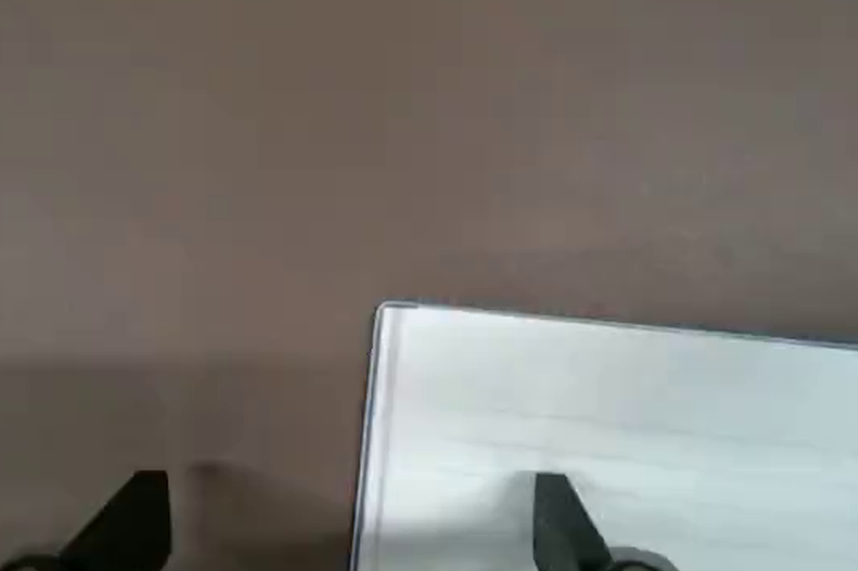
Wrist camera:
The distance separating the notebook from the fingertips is 0.09m.
